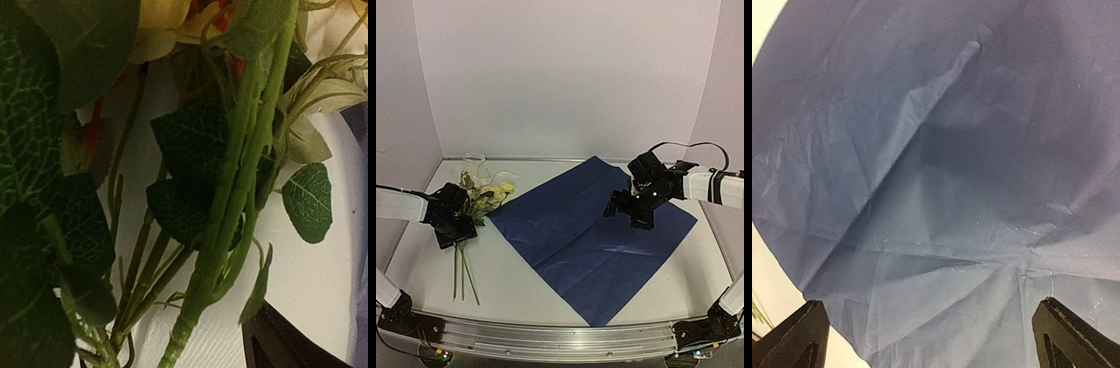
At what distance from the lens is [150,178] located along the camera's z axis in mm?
104

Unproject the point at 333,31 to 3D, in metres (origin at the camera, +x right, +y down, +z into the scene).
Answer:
(0.093, -0.091, 0.123)

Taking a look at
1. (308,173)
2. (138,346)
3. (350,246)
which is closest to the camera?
(308,173)

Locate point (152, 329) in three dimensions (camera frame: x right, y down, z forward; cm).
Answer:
(-1.4, 6.9, 11.0)

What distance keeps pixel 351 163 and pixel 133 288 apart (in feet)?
0.443

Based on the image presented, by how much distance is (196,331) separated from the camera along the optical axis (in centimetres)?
11.6

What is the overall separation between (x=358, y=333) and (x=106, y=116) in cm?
22.9

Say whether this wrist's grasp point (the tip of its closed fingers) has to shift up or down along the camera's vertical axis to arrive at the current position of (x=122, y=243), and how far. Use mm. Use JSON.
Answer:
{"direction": "up", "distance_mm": 26}

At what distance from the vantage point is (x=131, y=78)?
9.9 centimetres

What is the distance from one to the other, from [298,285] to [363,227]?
59 millimetres

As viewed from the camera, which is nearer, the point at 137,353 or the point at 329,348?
the point at 137,353

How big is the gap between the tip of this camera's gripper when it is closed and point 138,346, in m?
0.036

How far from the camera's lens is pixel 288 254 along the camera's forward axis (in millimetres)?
125

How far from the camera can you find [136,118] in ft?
0.331

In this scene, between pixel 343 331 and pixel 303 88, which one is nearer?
pixel 303 88

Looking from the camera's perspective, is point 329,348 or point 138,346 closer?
point 138,346

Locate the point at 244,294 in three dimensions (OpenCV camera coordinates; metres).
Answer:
(0.031, 0.055, 0.120)

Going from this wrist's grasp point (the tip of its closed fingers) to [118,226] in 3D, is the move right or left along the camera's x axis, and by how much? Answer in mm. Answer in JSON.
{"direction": "left", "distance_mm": 19}

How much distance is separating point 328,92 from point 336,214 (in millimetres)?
69

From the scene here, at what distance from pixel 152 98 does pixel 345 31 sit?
5.26 inches

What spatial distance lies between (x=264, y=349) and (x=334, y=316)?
10.1 cm

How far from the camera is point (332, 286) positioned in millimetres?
136

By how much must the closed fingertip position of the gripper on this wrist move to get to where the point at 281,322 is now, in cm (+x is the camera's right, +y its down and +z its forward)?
(4.0, -0.6, -2.1)

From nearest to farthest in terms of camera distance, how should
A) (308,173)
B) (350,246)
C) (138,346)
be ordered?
(308,173), (138,346), (350,246)

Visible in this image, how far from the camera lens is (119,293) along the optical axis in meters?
0.104

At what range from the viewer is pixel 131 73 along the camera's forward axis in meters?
0.098

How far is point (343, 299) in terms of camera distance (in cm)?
14.1
